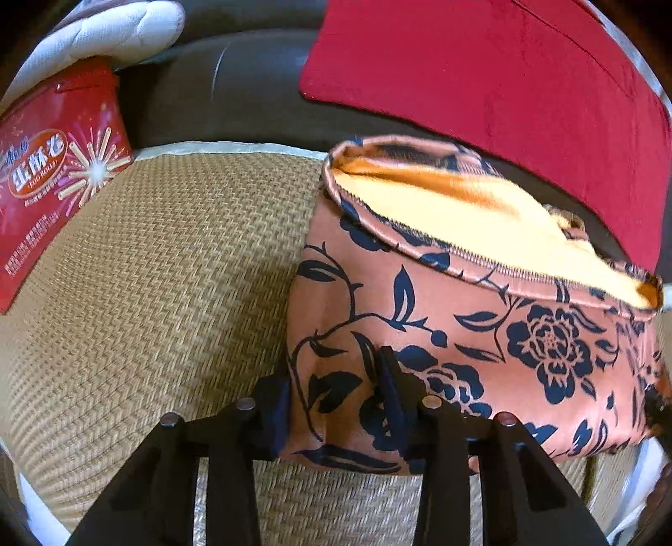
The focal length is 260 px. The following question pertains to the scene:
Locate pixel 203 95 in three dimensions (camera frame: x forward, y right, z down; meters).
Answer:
(0.290, -0.210, -0.307)

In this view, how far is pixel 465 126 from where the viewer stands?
0.920 feet

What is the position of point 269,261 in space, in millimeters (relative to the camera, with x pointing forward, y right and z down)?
(181, -47, -19)

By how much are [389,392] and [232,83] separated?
43.6cm

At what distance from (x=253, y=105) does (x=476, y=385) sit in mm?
424

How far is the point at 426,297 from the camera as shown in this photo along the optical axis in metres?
0.131

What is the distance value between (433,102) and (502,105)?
10.9cm

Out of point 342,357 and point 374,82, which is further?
point 374,82

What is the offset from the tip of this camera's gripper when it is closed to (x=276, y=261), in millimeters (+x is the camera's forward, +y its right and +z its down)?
(51, -42, -53)

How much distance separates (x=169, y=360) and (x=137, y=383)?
3.2 cm

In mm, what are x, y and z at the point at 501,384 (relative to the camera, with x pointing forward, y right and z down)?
(106, 85, 49)

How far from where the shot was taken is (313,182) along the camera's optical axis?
22.8 cm

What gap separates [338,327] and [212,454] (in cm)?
7.8

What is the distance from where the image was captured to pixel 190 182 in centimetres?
23.0

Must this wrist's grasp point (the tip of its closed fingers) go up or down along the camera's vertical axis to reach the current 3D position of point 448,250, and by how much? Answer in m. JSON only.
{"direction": "up", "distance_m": 0.057}

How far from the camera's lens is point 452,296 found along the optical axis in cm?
13.5

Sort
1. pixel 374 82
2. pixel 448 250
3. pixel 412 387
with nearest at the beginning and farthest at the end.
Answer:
pixel 412 387 → pixel 448 250 → pixel 374 82

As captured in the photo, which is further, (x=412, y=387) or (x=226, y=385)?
(x=226, y=385)

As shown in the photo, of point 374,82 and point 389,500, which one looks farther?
point 374,82

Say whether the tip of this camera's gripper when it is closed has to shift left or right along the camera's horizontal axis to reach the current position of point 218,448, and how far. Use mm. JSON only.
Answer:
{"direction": "left", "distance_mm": 31}

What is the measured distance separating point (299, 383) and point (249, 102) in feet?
1.291

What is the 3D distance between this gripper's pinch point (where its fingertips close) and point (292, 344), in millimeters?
27

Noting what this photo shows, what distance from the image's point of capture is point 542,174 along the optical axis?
28.6cm

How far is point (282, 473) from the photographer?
111 millimetres

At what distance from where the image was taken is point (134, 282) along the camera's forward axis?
16.3cm

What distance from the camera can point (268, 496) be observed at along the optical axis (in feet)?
0.334

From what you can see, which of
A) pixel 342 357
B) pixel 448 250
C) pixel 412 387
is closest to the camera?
pixel 412 387
